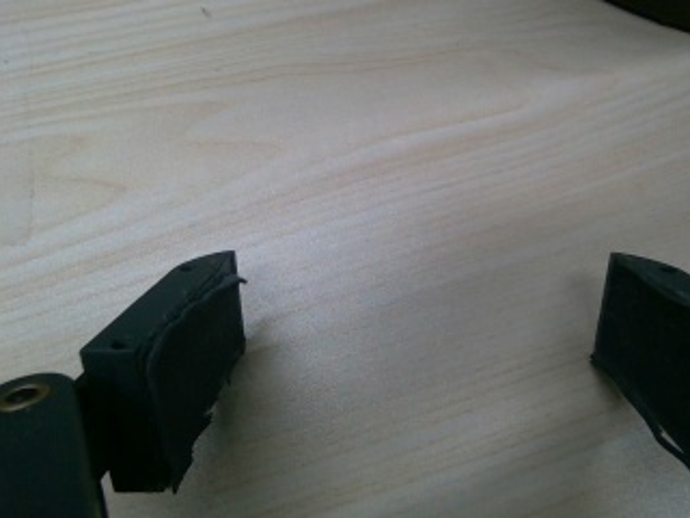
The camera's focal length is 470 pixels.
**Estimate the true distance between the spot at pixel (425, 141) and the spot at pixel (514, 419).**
7.9 centimeters

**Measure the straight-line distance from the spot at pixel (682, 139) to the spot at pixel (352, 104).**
9.8 centimeters

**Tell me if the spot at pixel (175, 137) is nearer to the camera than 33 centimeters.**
yes

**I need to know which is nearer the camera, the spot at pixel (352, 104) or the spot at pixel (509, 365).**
the spot at pixel (509, 365)

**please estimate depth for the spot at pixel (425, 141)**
13.5 centimeters

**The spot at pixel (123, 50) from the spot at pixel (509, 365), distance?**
15.6 centimeters

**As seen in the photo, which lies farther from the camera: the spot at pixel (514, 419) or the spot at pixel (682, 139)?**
the spot at pixel (682, 139)

